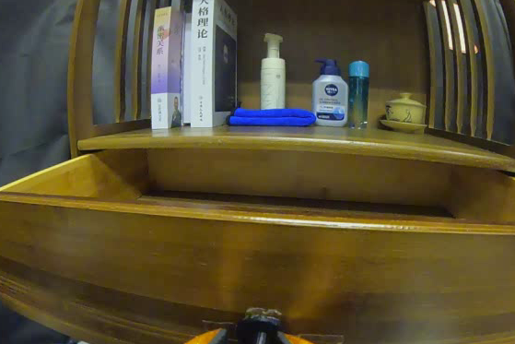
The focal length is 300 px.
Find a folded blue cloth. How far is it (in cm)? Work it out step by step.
Location: (271, 116)
Opposite edges: (230, 116), (315, 117)
Size in the image = sqrt((315 - 230)^2 + (117 - 116)^2) = 85 px
True size ≈ 13.3 cm
Depth = focal length * true size / size in the image = 300 * 13.3 / 85 = 46.9 cm
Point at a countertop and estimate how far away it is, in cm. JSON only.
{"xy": [298, 140], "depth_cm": 28.2}
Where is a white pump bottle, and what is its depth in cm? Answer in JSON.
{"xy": [272, 72], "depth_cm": 46.7}
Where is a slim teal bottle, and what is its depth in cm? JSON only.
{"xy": [359, 92], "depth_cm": 46.6}
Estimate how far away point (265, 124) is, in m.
0.446
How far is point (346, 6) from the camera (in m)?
0.478
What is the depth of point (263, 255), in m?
0.133
